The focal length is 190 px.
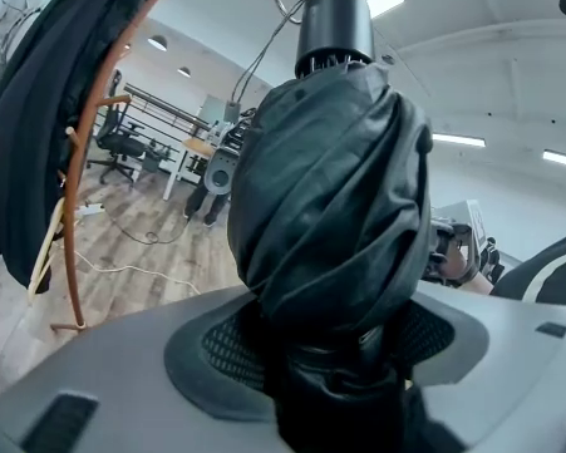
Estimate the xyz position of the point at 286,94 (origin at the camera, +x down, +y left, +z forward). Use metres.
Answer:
(-0.060, 0.001, 0.075)

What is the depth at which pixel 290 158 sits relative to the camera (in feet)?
0.24

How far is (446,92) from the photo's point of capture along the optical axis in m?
1.85

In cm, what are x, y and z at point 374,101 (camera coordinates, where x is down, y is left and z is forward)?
(-5.4, -3.8, 6.3)

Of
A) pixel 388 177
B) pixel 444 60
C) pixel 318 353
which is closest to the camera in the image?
pixel 388 177

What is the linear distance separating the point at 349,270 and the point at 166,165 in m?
3.74

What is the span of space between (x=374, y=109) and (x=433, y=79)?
3647 mm

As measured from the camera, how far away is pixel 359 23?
0.07 meters

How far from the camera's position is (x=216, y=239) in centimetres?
220.3

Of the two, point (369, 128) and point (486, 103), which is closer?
point (369, 128)

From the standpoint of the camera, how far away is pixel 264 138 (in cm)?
7.7

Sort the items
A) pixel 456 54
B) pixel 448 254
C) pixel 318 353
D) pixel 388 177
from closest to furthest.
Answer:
pixel 388 177 < pixel 318 353 < pixel 448 254 < pixel 456 54

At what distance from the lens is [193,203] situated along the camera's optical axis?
2.29 meters

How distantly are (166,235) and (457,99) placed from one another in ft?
14.73

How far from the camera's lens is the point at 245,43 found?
232.8cm

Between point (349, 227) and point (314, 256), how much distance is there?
0.059 feet

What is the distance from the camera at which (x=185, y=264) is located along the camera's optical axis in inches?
62.95

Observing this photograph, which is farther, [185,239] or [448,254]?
[185,239]

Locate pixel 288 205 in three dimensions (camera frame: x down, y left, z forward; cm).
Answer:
(-0.8, -0.2, 7.3)

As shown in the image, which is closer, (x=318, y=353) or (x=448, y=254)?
(x=318, y=353)

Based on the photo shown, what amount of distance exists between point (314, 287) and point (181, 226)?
228.0 cm

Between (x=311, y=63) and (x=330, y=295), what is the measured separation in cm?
11.7

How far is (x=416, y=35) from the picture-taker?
129.5cm
